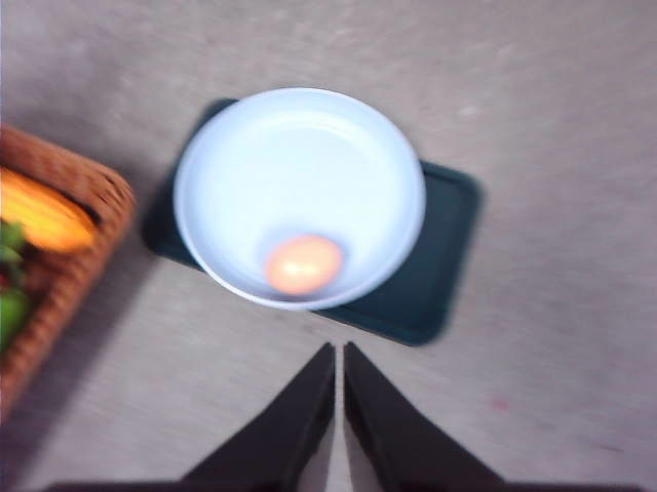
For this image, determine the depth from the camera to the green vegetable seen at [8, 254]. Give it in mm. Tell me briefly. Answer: Depth: 335mm.
